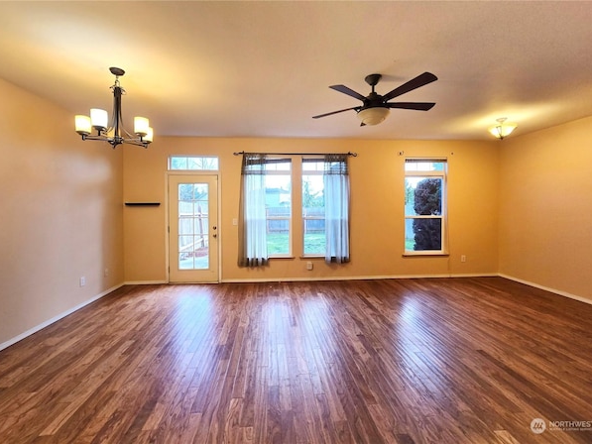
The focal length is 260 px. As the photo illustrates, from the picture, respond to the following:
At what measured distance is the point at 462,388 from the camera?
2045 millimetres

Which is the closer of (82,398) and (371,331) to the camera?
(82,398)

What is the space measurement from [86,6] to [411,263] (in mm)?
5627

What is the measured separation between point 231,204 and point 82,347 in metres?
2.96

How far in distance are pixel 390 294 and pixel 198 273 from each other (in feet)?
11.1

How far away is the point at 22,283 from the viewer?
274cm

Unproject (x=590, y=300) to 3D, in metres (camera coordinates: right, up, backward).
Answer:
(4.23, -1.13, -3.91)

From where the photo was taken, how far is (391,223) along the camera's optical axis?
207 inches

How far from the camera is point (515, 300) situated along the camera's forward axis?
399 cm

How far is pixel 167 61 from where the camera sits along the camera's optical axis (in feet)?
7.67

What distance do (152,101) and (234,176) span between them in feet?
6.30

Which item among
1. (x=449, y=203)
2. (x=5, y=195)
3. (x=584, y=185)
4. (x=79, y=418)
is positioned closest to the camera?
(x=79, y=418)

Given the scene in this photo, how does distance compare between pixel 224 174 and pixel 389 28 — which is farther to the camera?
pixel 224 174

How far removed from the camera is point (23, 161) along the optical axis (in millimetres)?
2758

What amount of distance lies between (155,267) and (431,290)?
490 cm

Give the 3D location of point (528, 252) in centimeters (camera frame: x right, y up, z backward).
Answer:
(417, -54, -486)

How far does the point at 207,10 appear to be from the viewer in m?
1.75

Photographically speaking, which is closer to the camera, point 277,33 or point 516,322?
point 277,33

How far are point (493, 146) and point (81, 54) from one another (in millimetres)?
6644

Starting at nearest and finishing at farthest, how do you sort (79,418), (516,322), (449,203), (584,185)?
1. (79,418)
2. (516,322)
3. (584,185)
4. (449,203)

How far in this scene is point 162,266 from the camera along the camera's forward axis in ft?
15.7

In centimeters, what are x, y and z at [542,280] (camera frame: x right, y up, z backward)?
(419, -100, -460)

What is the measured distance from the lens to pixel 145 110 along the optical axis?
346 cm
